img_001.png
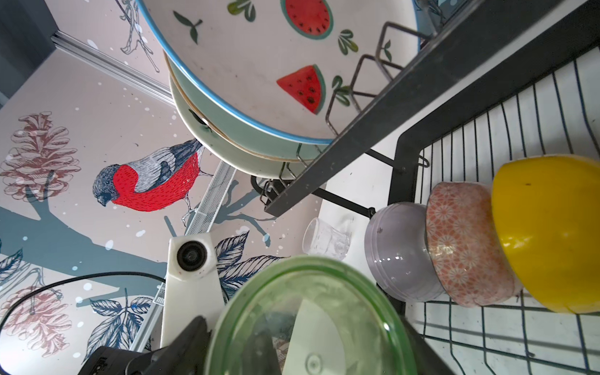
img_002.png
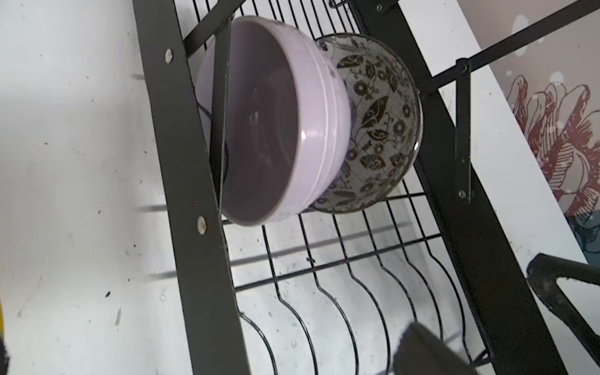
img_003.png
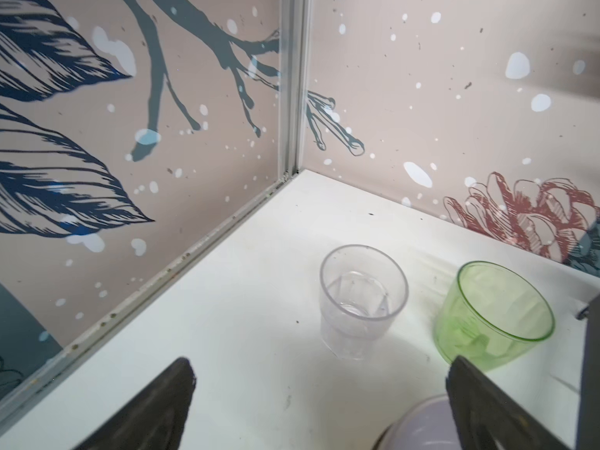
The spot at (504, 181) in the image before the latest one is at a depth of 24.3 inches.
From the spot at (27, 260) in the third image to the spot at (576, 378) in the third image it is 22.4 inches.
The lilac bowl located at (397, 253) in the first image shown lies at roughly 10.4 inches from the camera.
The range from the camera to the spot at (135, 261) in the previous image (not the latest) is 9.3 inches.
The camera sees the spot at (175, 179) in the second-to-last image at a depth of 8.8 inches.
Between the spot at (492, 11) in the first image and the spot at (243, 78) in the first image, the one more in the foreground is the spot at (492, 11) in the first image.
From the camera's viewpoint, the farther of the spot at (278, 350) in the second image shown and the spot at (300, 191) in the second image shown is the spot at (278, 350) in the second image shown.
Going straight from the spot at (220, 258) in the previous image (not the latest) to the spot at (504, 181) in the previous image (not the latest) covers 20.2 inches.
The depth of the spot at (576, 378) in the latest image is 10.6 inches.
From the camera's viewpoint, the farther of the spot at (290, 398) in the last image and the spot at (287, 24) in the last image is the spot at (287, 24) in the last image.
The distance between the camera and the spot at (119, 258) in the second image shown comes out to 9.1 inches.
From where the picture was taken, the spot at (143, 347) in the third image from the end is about 24.1 inches away.
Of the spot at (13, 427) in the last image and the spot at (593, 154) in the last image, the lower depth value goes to the spot at (13, 427) in the last image.
